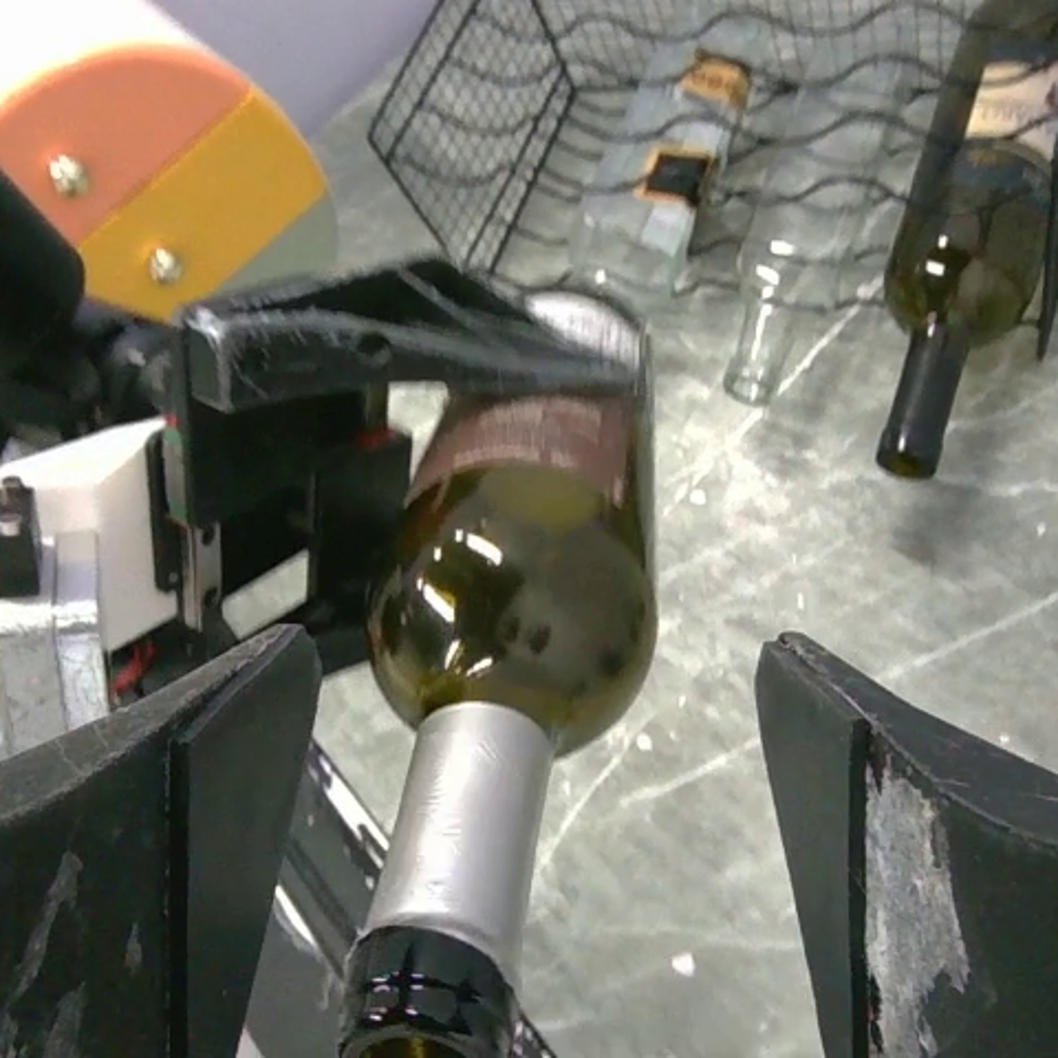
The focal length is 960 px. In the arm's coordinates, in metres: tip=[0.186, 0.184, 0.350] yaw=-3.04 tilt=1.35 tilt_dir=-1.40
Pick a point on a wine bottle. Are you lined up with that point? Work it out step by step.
Wine bottle: pixel (968, 236)
Going straight down, the gripper lands at: (803, 886)
Gap right in the image ≈ 0.120 m
Gap up in the image ≈ 0.292 m
Image right, in the arm's axes = (cos(yaw), sin(yaw)) = (cos(-3.04), sin(-3.04)) = (-0.995, -0.101)
Image up, in the arm's axes = (-sin(yaw), cos(yaw)) = (0.101, -0.995)
Move = gap right · image right + gap up · image up = 0.120 · (-0.995, -0.101) + 0.292 · (0.101, -0.995) = (-0.090, -0.303) m
Goal = tip + move = (0.186, 0.184) + (-0.090, -0.303) = (0.096, -0.119) m
Length of the move = √((-0.090)² + (-0.303)²) = 0.316 m
Lined up (within 0.02 m)? 0.316 ≥ 0.02, so no
